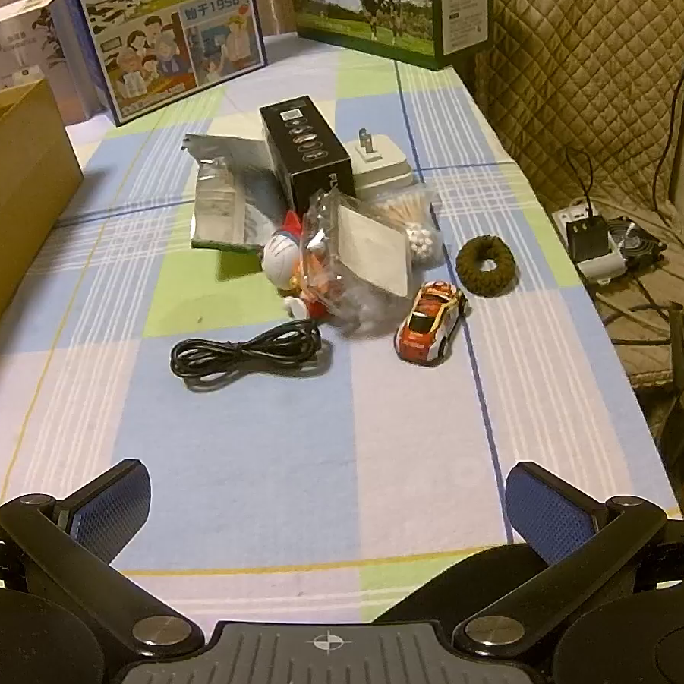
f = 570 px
**Question:** Taking the top-left corner as the origin, which would have the maximum y pixel coordinate, the toy car or the silver foil pouch?
**Answer:** the toy car

**Question:** If someone named the wrong side of the cat figurine for the toy car from the camera's view, which side would the error say: right or left?
**Answer:** left

**Question:** Seen from the camera, does reaching the cat figurine from its right put the hand between the toy car and the cat figurine?
**Answer:** yes

**Question:** Which side of the silver foil pouch would you tap to send it away from the middle of the picture, right or left?
**Answer:** right

**Question:** Panning which way, left or right, would be a mistake if you want the silver foil pouch centred in the shot?
**Answer:** right

